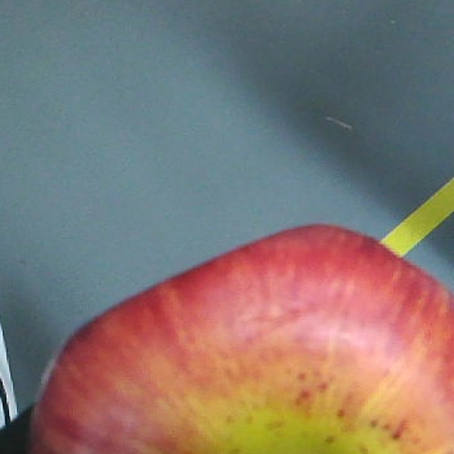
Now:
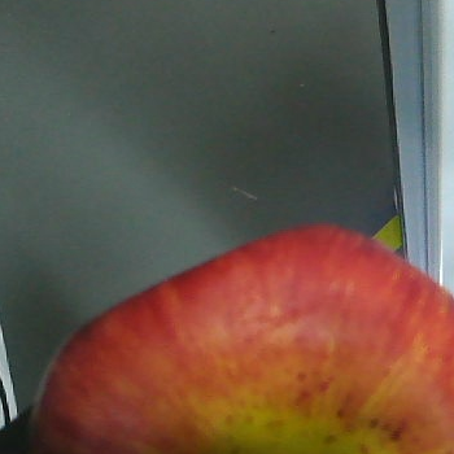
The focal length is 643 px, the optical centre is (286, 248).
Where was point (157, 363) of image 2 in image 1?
moved
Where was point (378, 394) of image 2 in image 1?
moved
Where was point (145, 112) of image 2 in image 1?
[240, 50]
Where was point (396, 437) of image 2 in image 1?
moved
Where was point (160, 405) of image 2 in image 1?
moved
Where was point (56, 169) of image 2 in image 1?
[155, 102]
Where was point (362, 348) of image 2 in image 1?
moved
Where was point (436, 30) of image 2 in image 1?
out of view
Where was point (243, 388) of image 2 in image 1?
moved
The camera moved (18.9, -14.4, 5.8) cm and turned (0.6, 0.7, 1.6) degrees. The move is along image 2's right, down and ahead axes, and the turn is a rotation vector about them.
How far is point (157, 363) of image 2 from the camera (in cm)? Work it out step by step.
Same point in image 1: it moved, so can't triangulate
Depth by eye ≈ 8.1 cm
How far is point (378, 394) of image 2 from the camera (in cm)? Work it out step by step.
Same point in image 1: it moved, so can't triangulate
Depth by eye ≈ 8.1 cm
